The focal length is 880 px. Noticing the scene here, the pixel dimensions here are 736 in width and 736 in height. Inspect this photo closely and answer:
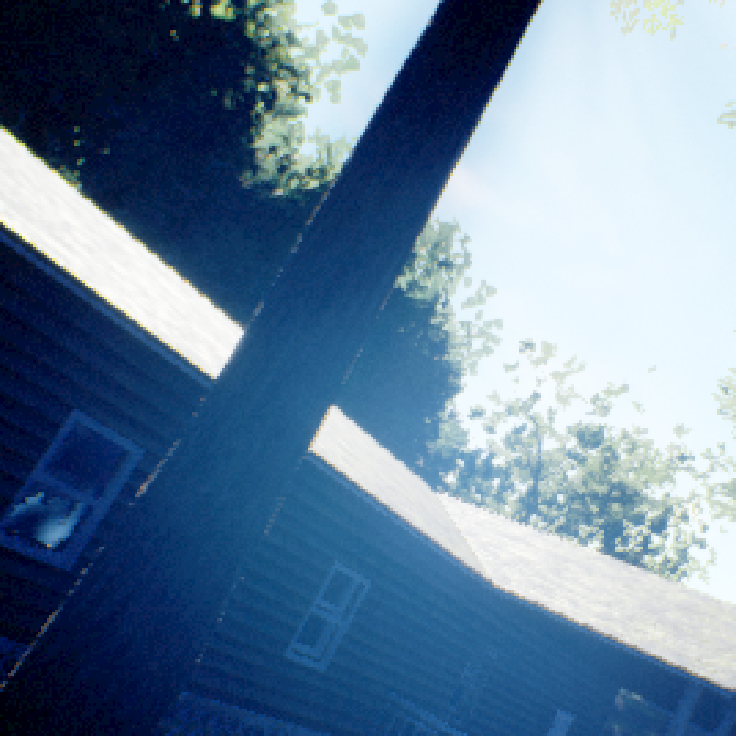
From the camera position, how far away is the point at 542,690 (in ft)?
63.8

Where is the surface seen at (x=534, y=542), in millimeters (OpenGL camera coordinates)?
(3783, -3944, -19093)

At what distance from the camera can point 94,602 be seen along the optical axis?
4388 mm

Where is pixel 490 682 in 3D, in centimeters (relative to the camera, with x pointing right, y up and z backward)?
(259, -659, -1764)

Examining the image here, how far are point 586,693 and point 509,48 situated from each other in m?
19.3

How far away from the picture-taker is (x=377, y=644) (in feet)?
48.2

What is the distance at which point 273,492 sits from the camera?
15.5 ft

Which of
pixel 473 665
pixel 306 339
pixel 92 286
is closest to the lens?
pixel 306 339

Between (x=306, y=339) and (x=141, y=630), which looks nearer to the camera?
(x=141, y=630)

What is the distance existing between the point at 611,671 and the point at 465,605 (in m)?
5.51

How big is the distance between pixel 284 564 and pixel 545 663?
9.19 m

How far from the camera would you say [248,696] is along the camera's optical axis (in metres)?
12.8

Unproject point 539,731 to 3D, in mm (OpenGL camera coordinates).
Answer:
(4106, -8672, -19802)

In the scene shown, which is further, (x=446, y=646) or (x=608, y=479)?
(x=608, y=479)

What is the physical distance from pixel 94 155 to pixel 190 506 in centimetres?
5006

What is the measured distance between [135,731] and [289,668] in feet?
30.8

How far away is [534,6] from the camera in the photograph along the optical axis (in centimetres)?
580

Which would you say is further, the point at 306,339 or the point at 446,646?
the point at 446,646

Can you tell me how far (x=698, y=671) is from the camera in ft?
39.3

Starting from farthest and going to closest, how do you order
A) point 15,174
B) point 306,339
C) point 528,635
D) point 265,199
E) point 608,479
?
point 608,479 > point 265,199 > point 528,635 > point 15,174 > point 306,339

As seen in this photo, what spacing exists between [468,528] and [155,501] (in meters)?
14.9

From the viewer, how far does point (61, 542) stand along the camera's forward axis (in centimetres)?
2178

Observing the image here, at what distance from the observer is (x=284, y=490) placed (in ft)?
15.7
